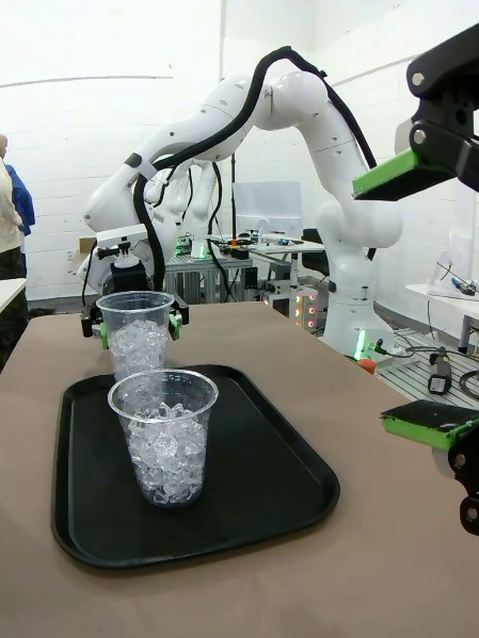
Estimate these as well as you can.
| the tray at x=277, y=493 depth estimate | 1 foot |
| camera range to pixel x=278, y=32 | 12 feet |
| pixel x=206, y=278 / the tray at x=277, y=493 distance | 8 feet |
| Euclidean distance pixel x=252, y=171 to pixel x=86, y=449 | 13 feet |
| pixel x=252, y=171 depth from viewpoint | 13 feet |
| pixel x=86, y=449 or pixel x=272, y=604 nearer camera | Pixel x=272, y=604 |
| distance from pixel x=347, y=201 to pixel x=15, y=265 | 6 feet |
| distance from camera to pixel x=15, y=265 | 6 feet |
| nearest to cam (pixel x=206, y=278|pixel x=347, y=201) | Pixel x=347, y=201 |
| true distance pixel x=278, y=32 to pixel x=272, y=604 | 16 feet |
